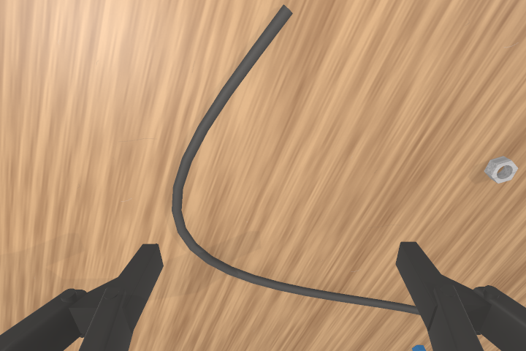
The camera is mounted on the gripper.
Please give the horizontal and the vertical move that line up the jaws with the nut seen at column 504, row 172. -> Right 0.131 meters, up 0.014 meters.
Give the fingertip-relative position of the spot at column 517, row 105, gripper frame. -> Right 0.127 meters, up 0.052 meters, forward 0.056 meters.
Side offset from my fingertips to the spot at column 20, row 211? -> Left 0.151 meters.
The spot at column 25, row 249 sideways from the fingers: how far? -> Left 0.158 meters.
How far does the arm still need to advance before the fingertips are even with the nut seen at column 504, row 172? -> 0.053 meters.
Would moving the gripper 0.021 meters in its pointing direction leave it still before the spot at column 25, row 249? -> Yes.
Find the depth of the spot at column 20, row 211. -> 0.177 meters.
